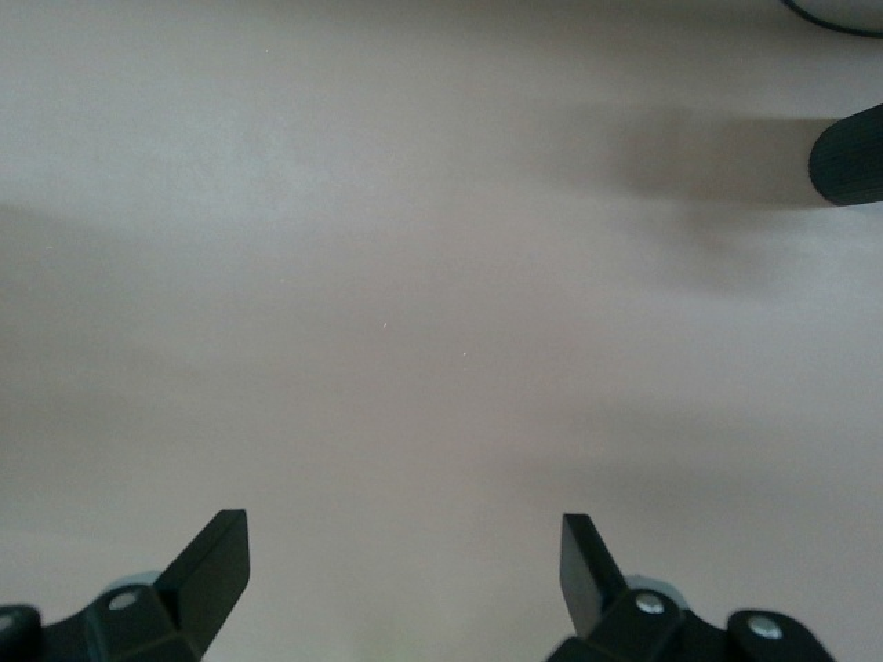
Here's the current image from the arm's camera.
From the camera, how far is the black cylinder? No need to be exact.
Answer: 51 centimetres
